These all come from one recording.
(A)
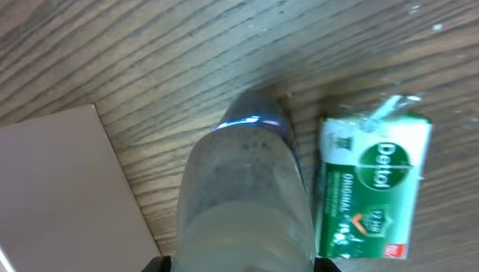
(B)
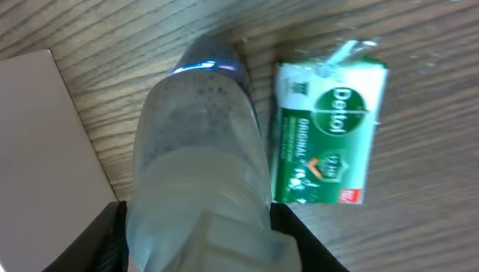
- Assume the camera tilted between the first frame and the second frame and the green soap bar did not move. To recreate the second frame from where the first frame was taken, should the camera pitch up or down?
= down
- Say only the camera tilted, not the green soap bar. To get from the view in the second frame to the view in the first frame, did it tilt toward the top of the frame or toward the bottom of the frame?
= toward the top of the frame
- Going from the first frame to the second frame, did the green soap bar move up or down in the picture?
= up
